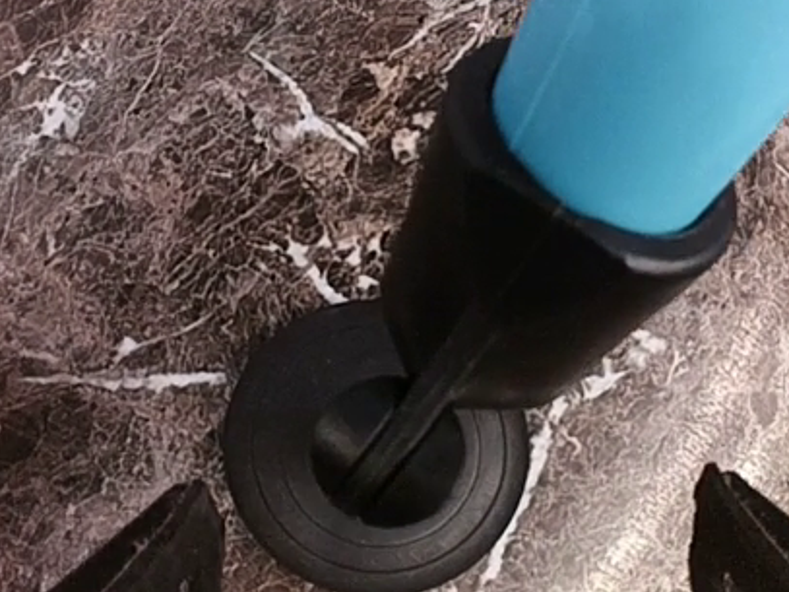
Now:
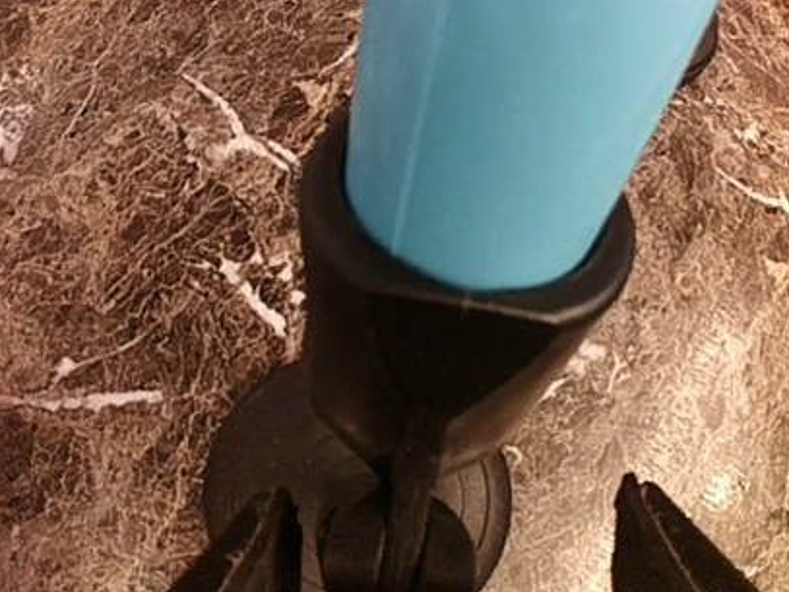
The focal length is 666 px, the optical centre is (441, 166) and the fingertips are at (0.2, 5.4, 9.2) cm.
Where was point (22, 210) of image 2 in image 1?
[83, 187]
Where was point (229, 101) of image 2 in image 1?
[298, 82]
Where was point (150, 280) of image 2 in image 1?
[215, 261]
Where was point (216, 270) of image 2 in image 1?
[283, 253]
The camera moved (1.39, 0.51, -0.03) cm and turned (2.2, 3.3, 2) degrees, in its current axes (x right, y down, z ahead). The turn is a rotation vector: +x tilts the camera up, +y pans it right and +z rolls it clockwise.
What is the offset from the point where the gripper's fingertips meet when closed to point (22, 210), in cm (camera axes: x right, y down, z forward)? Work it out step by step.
Match in image 1: (83, 187)
Lens distortion: too large to triangulate
Depth by eye ≈ 24.6 cm
Right of the camera ≈ -17.9 cm
Down from the camera ≈ 1.9 cm
Offset = (right, down, depth) − fingertips = (-17.9, 1.9, 24.6) − (0.2, 5.4, 9.2) = (-18.1, -3.5, 15.4) cm
Would the fingertips close on that exact spot? no
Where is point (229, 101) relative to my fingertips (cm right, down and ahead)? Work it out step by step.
Match in image 1: (298, 82)
Lens distortion: too large to triangulate
Depth by eye ≈ 28.9 cm
Right of the camera ≈ -9.5 cm
Down from the camera ≈ -2.9 cm
Offset = (right, down, depth) − fingertips = (-9.5, -2.9, 28.9) − (0.2, 5.4, 9.2) = (-9.7, -8.3, 19.7) cm
Would the fingertips close on that exact spot? no
